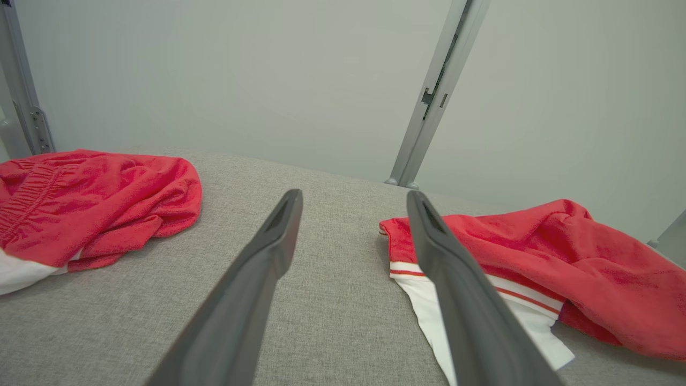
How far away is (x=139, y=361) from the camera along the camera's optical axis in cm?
15.5

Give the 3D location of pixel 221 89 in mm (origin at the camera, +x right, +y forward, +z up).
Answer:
(-296, 632, 234)

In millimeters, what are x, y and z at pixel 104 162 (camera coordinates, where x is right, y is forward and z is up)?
(-221, 235, 21)

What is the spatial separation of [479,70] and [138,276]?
725mm

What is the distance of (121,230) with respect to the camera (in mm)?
208

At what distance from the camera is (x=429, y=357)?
0.642 feet

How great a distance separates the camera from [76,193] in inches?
8.42

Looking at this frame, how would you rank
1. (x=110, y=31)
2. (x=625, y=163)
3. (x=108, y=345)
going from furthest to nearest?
(x=625, y=163) → (x=110, y=31) → (x=108, y=345)

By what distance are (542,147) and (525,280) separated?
2.100 feet

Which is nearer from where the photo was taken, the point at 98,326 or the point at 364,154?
the point at 98,326

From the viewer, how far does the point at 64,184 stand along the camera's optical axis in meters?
0.208

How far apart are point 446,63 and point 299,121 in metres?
0.382

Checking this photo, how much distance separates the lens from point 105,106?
2.127 ft

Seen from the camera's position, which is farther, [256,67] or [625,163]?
[625,163]

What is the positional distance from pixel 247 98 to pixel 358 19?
317mm

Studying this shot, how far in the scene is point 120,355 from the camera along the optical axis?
15.5cm

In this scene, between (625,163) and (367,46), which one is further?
(625,163)

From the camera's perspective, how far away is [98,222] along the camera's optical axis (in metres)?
0.196

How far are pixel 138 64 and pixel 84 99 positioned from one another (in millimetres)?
190

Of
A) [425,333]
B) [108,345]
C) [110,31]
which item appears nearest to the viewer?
[108,345]

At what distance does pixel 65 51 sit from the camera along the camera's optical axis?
1.907 ft

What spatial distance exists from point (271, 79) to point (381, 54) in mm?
263

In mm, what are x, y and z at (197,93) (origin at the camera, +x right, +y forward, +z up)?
(-356, 635, 225)
